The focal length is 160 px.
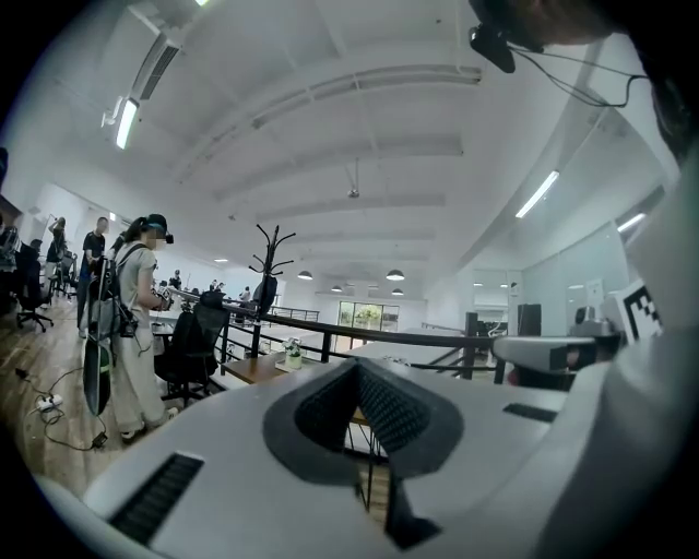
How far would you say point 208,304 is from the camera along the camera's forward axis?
1.386 meters

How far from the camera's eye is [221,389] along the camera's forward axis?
1358mm

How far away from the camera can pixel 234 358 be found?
5.312 ft
